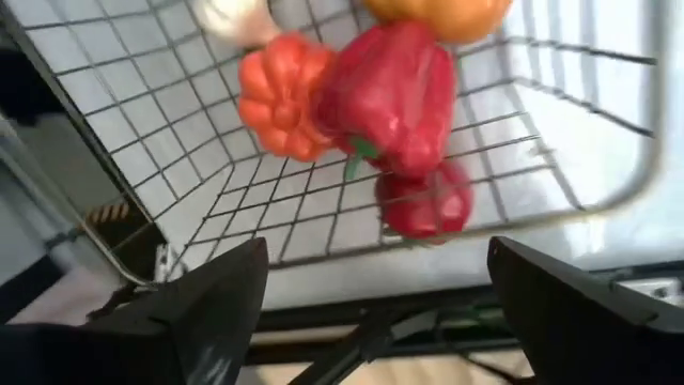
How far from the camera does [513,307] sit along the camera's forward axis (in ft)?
0.303

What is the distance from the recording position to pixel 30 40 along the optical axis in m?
0.283

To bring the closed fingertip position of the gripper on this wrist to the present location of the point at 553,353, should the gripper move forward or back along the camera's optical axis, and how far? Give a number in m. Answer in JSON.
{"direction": "back", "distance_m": 0.031}

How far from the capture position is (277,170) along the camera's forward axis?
0.304m

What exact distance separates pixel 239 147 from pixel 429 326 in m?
0.248

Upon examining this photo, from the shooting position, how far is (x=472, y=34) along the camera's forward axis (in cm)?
19.1

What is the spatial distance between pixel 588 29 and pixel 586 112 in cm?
5.4

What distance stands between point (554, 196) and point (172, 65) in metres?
0.319

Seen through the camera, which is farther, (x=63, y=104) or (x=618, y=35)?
(x=63, y=104)

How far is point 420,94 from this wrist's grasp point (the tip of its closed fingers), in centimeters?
10.4

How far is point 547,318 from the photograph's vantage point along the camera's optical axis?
7.9 cm

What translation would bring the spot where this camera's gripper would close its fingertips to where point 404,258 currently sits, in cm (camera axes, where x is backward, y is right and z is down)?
(-21.9, 4.5, 4.1)

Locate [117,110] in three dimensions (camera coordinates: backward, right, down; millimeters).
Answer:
(-302, -201, -74)

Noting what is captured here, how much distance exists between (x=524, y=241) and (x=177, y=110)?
0.316m

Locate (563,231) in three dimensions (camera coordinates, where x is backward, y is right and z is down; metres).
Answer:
(-0.286, 0.182, 0.030)

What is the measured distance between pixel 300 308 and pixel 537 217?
256mm

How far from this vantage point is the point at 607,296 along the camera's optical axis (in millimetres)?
67

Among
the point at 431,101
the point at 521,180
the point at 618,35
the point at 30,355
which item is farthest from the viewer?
the point at 521,180

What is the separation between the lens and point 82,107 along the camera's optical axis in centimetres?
30.6

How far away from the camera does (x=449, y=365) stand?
15.02 inches

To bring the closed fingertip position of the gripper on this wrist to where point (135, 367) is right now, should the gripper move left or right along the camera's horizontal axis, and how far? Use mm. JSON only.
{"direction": "left", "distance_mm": 42}

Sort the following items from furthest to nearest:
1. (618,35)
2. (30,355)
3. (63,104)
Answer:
(63,104), (618,35), (30,355)

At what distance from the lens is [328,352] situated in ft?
0.990

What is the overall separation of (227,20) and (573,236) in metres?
0.310

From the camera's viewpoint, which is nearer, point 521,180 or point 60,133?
point 521,180

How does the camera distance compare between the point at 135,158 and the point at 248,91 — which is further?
the point at 135,158

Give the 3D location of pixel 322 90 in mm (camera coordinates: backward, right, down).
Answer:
(-194, -13, -59)
